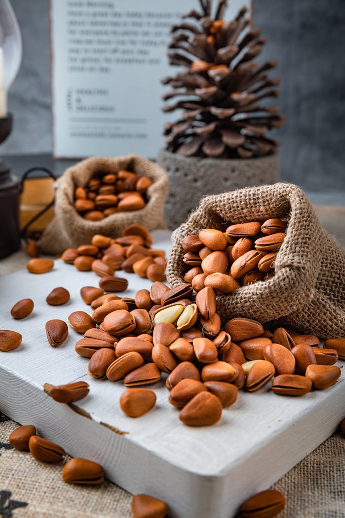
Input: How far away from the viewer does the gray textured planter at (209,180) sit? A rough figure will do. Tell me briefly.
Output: That's 600 mm.
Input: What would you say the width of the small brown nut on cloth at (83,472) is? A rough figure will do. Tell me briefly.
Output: Somewhere near 11 mm.
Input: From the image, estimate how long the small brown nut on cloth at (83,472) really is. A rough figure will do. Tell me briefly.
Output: It's 18 mm long.
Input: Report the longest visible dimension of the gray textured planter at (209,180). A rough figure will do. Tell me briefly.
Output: My estimate is 82 mm.
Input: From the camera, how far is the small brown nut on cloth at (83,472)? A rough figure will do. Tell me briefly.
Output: It's about 357 mm away.
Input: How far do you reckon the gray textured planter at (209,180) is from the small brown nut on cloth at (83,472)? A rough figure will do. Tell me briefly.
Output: ~292 mm
